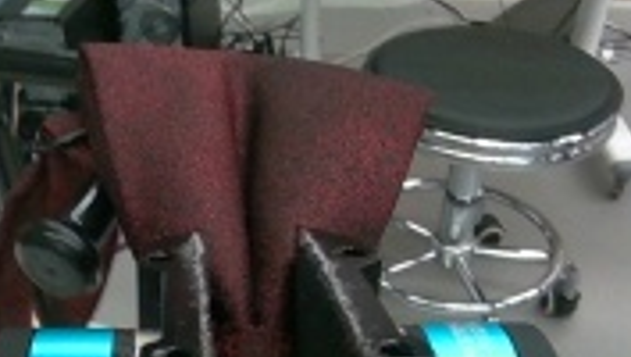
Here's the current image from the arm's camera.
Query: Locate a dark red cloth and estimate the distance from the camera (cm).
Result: <244, 180>, 13cm
